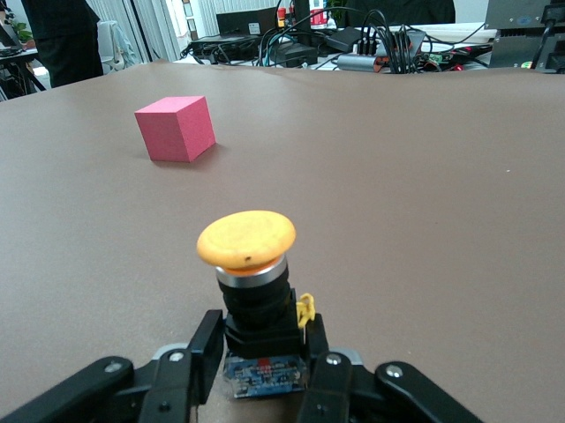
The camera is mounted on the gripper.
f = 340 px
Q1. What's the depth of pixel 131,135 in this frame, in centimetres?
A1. 51.0

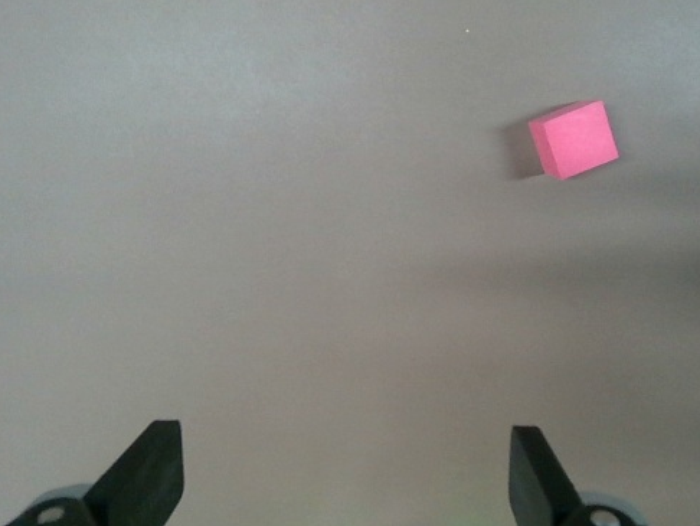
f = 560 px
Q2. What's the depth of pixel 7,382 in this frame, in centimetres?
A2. 70.7

